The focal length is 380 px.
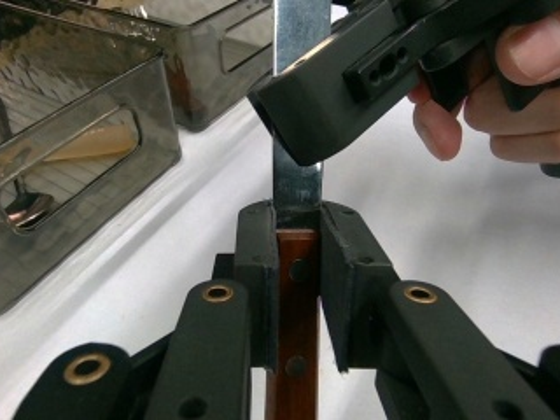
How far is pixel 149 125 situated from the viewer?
0.224m

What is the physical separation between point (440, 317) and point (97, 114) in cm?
18.3

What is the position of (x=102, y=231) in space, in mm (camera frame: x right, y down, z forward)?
(-105, 13, 219)

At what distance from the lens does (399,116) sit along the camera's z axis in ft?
1.007

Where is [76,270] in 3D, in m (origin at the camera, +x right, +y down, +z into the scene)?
(-0.111, 0.033, 0.201)

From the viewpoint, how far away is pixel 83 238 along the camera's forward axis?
0.209m

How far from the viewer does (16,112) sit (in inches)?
11.79

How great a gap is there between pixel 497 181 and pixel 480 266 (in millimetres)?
78

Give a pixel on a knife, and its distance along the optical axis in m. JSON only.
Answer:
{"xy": [298, 175], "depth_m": 0.093}

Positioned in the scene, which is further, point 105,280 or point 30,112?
point 30,112

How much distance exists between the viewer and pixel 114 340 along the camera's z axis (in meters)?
0.176

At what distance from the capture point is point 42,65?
11.38 inches

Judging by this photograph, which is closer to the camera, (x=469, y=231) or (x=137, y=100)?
(x=137, y=100)

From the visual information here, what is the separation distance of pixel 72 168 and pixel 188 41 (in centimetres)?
11.7

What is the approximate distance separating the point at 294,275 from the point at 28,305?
0.545ft

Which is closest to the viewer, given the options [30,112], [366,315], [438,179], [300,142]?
[366,315]

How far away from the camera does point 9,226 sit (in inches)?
6.54

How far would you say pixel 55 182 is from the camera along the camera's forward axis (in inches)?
9.60
